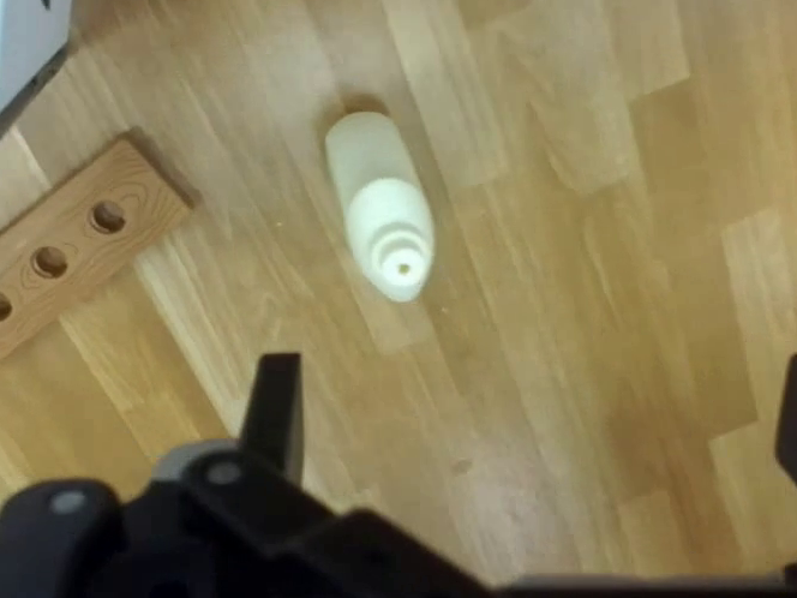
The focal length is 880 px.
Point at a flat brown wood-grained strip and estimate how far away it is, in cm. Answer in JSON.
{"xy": [81, 239], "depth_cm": 34.1}
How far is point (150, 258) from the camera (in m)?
0.36
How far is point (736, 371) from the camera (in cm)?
42.0
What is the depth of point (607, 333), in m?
0.40
